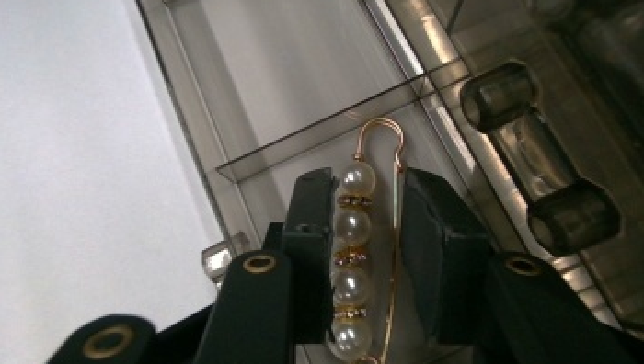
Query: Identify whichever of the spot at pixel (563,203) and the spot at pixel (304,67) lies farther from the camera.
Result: the spot at pixel (304,67)
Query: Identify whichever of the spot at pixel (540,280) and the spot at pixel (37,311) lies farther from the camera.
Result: the spot at pixel (37,311)
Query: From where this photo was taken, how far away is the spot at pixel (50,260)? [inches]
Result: I'd estimate 5.0 in.
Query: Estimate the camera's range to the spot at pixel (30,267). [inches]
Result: The spot at pixel (30,267) sits about 5.0 in away.
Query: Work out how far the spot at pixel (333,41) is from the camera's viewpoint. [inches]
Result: Looks like 5.4 in.
